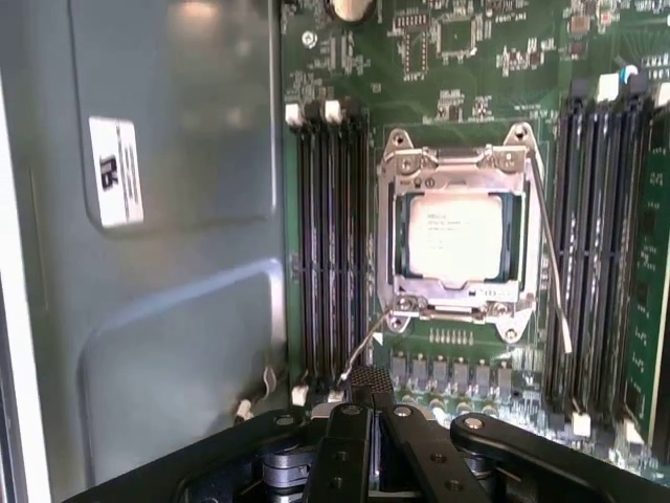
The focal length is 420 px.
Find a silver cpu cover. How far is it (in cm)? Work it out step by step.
Location: (450, 161)
Edges: (377, 232), (550, 232)
Size in pixels = 550 - 377 = 173 px
True size ≈ 8.0 cm
Depth = focal length * true size / size in pixels = 420 * 8.0 / 173 = 19.4 cm
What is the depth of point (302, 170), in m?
0.216
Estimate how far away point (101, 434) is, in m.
0.121
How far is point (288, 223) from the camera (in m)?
0.225
